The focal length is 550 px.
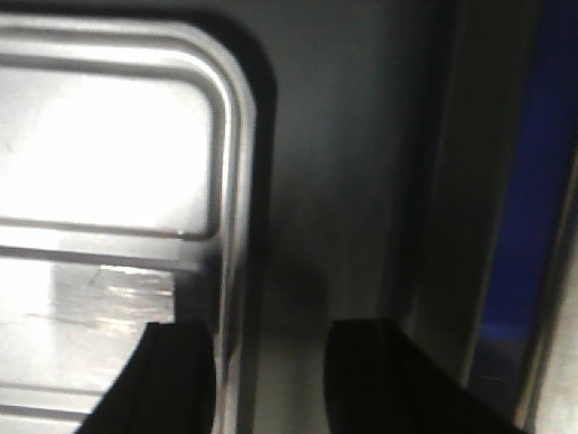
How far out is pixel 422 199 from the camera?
0.12 m

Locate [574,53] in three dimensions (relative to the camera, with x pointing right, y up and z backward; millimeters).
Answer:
(55, 32, -111)

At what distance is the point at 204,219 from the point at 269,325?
0.03m

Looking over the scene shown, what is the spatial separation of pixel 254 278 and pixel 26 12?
0.239 feet

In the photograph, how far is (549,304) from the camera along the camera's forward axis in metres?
0.13

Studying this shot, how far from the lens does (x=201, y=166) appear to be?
0.385 ft

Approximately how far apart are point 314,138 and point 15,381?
0.09m

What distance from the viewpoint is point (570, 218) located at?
0.12 meters

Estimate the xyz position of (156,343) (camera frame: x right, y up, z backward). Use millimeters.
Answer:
(-24, -23, -99)

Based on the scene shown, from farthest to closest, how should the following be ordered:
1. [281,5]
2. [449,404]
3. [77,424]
[77,424]
[281,5]
[449,404]

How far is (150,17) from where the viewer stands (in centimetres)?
10.9

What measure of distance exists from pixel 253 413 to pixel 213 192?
56 mm

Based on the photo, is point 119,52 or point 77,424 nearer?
point 119,52

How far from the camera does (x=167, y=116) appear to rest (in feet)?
0.38

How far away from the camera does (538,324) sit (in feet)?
0.42

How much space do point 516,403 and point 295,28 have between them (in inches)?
3.89

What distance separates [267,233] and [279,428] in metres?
0.05

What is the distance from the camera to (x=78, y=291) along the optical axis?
127 millimetres

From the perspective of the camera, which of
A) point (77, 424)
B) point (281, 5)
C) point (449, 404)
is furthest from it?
point (77, 424)

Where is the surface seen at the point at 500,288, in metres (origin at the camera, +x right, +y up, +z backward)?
(0.047, -0.016, -0.127)

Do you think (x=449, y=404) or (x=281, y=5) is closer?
(x=449, y=404)

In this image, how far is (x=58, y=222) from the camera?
0.12 metres
